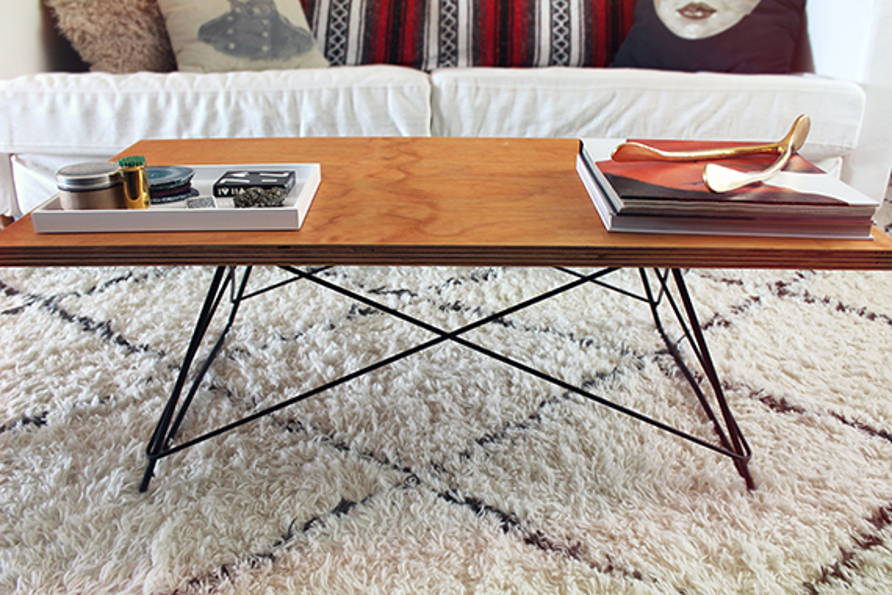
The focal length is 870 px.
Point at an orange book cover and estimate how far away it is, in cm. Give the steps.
Location: (694, 185)
Endpoints: (600, 169), (847, 204)
Span in pixels = √((847 − 600)² + (204 − 169)²) = 249 px
Real span ≈ 29.8 cm
Distance from the camera = focal length × real span ÷ span in pixels = 870 × 29.8 ÷ 249 = 104.1 cm
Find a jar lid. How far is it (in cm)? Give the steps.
Location: (88, 176)
Endpoints: (57, 179), (119, 173)
Span in pixels = √((119 − 57)² + (179 − 173)²) = 62 px
Real span ≈ 7.4 cm
Distance from the camera = focal length × real span ÷ span in pixels = 870 × 7.4 ÷ 62 = 103.8 cm
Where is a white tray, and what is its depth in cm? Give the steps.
Location: (191, 216)
Endpoints: (35, 226), (313, 194)
Span in pixels = √((313 − 35)² + (226 − 194)²) = 280 px
Real span ≈ 32.6 cm
Distance from the camera = focal length × real span ÷ span in pixels = 870 × 32.6 ÷ 280 = 101.3 cm
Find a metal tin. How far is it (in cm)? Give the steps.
Location: (91, 187)
Endpoints: (58, 185), (122, 188)
Span in pixels = √((122 − 58)² + (188 − 185)²) = 64 px
Real span ≈ 7.5 cm
Distance from the camera = focal length × real span ÷ span in pixels = 870 × 7.5 ÷ 64 = 102.0 cm
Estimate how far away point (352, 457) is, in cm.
123.0
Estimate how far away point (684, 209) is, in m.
1.000
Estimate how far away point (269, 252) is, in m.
0.984
